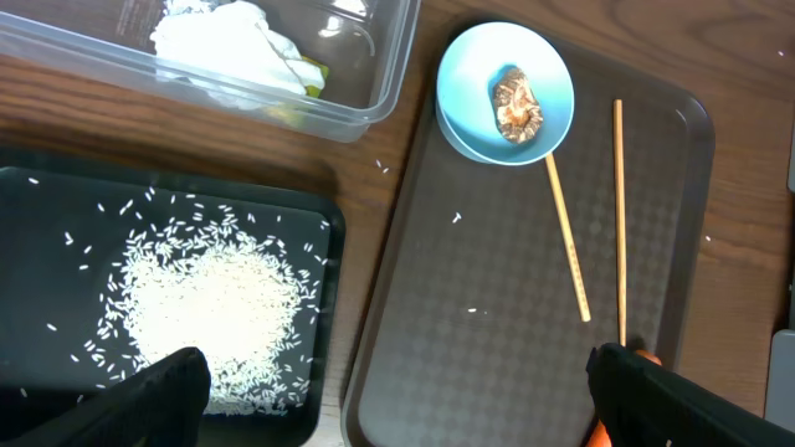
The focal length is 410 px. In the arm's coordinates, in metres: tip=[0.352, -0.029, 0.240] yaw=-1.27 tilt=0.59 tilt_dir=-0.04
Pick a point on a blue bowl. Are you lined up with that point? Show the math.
Blue bowl: at (498, 45)
Where the gripper would land: (333, 291)
Gap right in the image ≈ 0.137 m
Gap up in the image ≈ 0.217 m
Image right, in the arm's axes = (cos(yaw), sin(yaw)) = (cos(-1.27), sin(-1.27)) = (0.296, -0.955)
Image up, in the arm's axes = (-sin(yaw), cos(yaw)) = (0.955, 0.296)
Move = gap right · image right + gap up · image up = 0.137 · (0.296, -0.955) + 0.217 · (0.955, 0.296) = (0.248, -0.067) m
New position = tip + move = (0.352, -0.029) + (0.248, -0.067) = (0.600, -0.096) m
Length of the move = √(0.248² + (-0.067)²) = 0.257 m
Lined up (within 0.02 m)? 0.257 ≥ 0.02, so no
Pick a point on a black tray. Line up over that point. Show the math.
Black tray: at (470, 379)
Where the gripper would land: (333, 291)
Gap right in the image ≈ 0.121 m
Gap up in the image ≈ -0.077 m
Image right, in the arm's axes = (cos(yaw), sin(yaw)) = (cos(-1.27), sin(-1.27)) = (0.296, -0.955)
Image up, in the arm's axes = (-sin(yaw), cos(yaw)) = (0.955, 0.296)
Move = gap right · image right + gap up · image up = 0.121 · (0.296, -0.955) + (-0.077) · (0.955, 0.296) = (-0.038, -0.138) m
New position = tip + move = (0.352, -0.029) + (-0.038, -0.138) = (0.314, -0.167) m
Length of the move = √((-0.038)² + (-0.138)²) = 0.143 m
Lined up before moving (within 0.02 m)? 0.143 ≥ 0.02, so no
